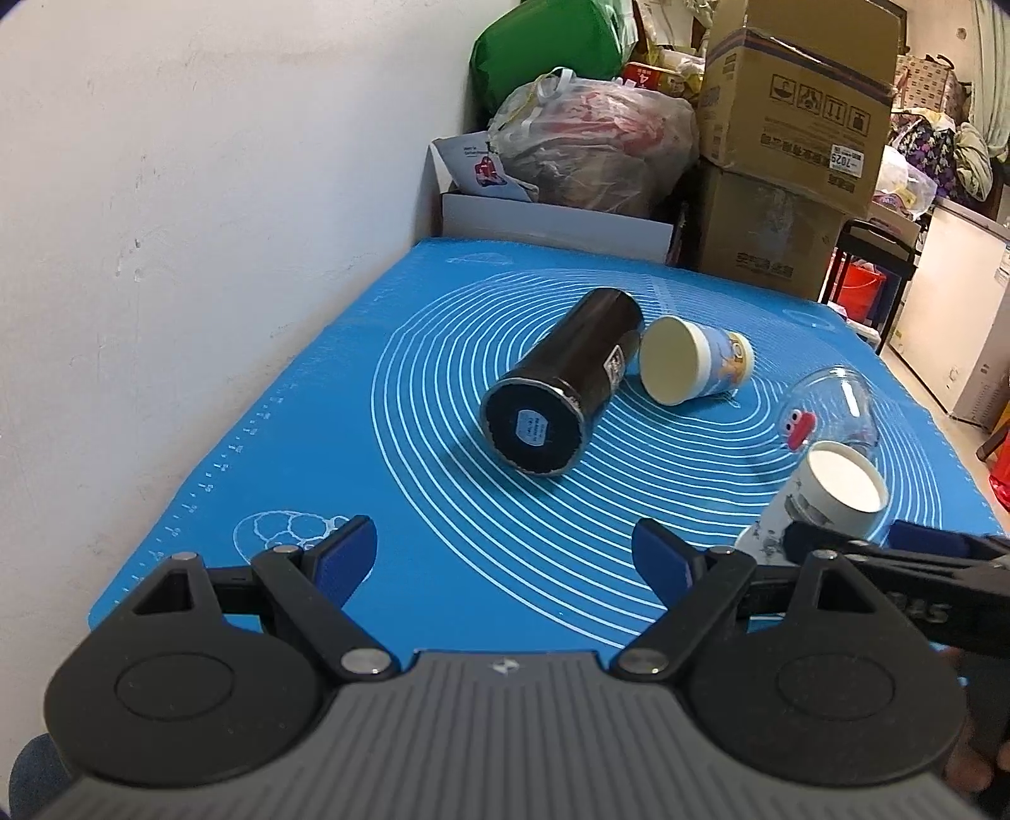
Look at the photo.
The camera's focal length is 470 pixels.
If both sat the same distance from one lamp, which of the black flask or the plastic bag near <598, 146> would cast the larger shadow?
The plastic bag
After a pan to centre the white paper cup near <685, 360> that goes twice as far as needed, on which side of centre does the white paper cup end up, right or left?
Left
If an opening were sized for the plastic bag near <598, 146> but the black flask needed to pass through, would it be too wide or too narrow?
Too wide
